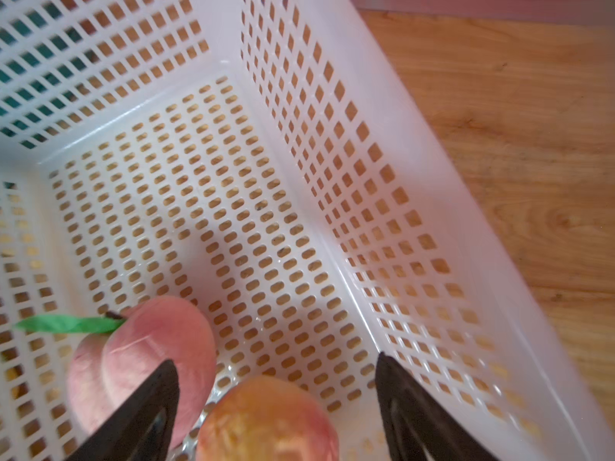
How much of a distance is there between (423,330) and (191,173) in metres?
0.190

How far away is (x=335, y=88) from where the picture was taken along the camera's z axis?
126 millimetres

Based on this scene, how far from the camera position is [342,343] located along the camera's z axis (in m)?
0.191

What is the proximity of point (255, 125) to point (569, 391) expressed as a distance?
21.6cm

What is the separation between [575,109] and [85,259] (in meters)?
0.399

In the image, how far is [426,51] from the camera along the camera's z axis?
225mm

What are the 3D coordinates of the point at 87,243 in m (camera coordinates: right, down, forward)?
(-0.180, 0.010, 0.191)

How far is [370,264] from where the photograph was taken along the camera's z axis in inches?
6.37

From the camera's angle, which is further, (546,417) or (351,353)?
(351,353)

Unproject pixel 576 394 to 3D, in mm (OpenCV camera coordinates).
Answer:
(88, 51, 97)

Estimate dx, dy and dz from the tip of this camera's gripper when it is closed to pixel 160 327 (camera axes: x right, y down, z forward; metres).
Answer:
(-0.069, -0.001, 0.036)

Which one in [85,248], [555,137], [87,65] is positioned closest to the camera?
[87,65]

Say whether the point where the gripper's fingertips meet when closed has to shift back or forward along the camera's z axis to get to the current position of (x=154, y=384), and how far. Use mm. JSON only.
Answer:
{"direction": "back", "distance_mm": 20}

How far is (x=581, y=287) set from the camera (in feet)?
0.676

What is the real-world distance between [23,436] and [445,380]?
23.3cm

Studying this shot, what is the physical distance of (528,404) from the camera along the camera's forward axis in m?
0.106

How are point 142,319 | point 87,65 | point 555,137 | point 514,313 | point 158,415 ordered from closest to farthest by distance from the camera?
point 158,415 < point 514,313 < point 142,319 < point 87,65 < point 555,137

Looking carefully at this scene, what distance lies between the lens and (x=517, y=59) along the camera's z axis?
22.6 cm

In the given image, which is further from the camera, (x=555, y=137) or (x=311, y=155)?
(x=555, y=137)

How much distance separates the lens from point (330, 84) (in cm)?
12.4

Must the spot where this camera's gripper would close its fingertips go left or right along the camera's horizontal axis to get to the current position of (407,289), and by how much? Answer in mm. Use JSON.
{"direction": "right", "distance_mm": 63}

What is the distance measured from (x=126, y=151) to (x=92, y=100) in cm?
4.0

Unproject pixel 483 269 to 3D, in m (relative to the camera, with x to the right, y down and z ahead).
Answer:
(0.063, 0.013, 0.102)

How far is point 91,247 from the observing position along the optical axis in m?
0.191

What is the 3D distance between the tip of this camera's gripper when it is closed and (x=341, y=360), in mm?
107

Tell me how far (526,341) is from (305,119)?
0.463 ft

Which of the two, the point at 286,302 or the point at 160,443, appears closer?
the point at 160,443
